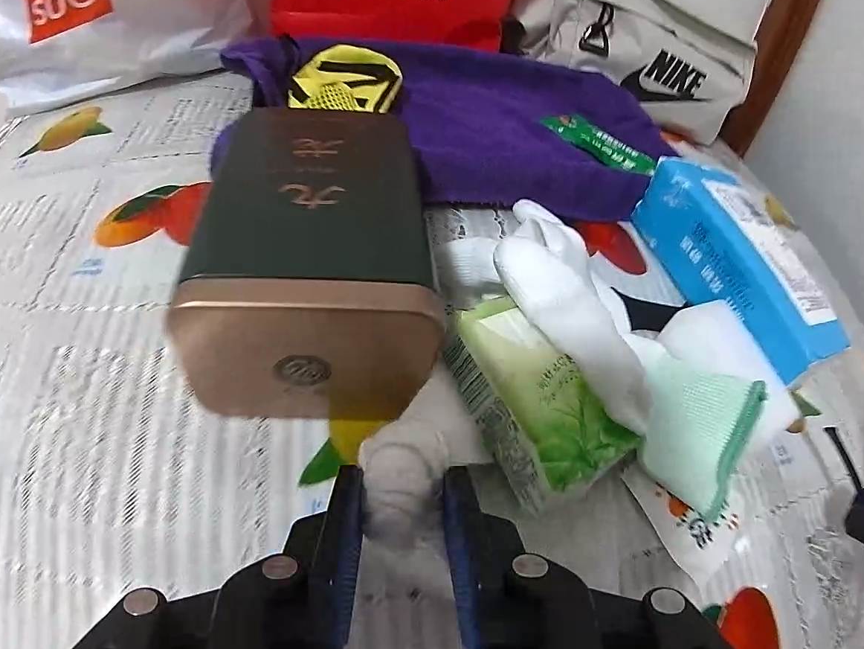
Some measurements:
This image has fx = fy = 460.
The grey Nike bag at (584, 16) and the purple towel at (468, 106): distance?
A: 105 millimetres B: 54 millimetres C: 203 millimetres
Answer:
C
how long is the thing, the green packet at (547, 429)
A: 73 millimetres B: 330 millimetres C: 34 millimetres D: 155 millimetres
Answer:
A
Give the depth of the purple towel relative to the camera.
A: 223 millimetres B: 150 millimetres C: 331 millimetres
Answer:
C
